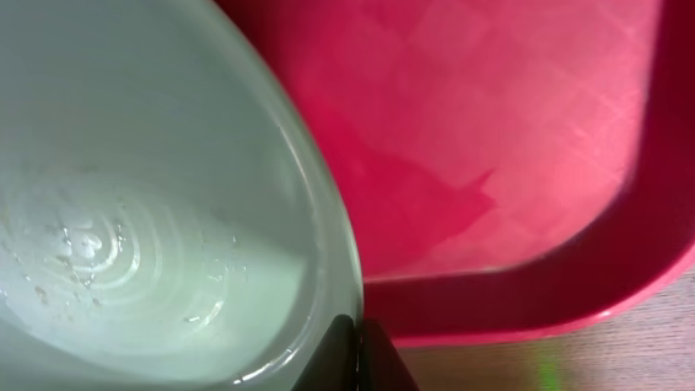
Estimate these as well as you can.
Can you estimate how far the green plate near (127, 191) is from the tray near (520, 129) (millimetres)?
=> 102 mm
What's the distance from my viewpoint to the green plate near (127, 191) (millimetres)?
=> 107 mm
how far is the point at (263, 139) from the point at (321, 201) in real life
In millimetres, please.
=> 21 mm
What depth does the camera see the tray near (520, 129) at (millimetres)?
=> 94 mm
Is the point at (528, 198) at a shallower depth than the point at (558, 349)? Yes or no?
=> yes
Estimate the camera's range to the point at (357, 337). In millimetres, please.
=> 90 mm
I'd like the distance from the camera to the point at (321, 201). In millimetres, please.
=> 101 mm
